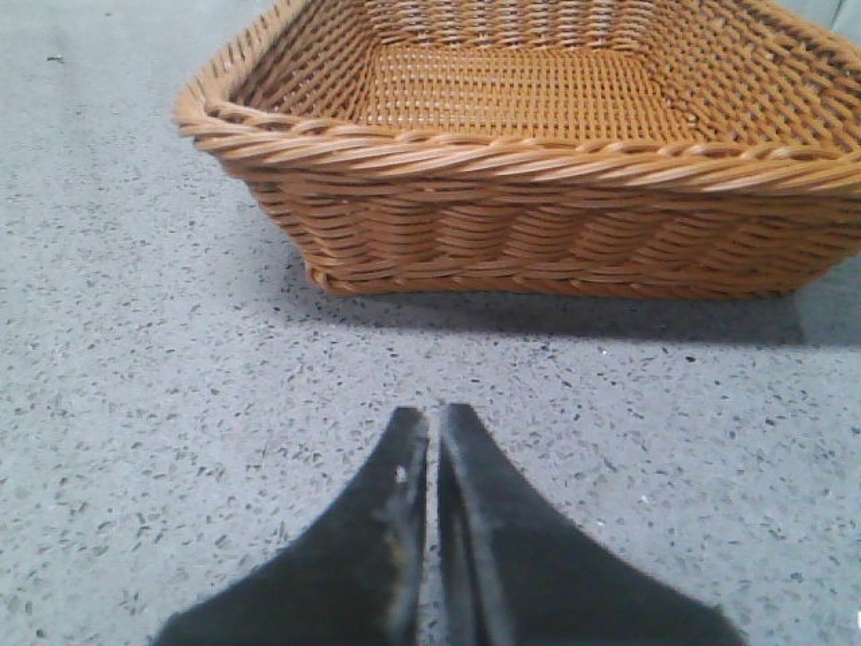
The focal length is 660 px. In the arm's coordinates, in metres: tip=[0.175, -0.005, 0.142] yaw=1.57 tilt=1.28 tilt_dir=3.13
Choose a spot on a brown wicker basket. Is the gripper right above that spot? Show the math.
Brown wicker basket: pixel (560, 147)
Where the gripper would land: (413, 608)
Gap right in the picture: about 0.033 m
Gap up in the picture: about 0.091 m
Picture right, in the arm's axes = (cos(yaw), sin(yaw)) = (cos(1.57), sin(1.57)) = (0.001, 1.000)
Picture up, in the arm's axes = (-sin(yaw), cos(yaw)) = (-1.000, 0.001)
Move = gap right * picture right + gap up * picture up = 0.033 * (0.001, 1.000) + 0.091 * (-1.000, 0.001) = (-0.091, 0.033) m
Goal = tip + move = (0.175, -0.005) + (-0.091, 0.033) = (0.084, 0.028) m
Length of the move = sqrt((-0.091)^2 + 0.033^2) = 0.097 m
Lined up (within 0.02 m)? 0.097 >= 0.02, so no
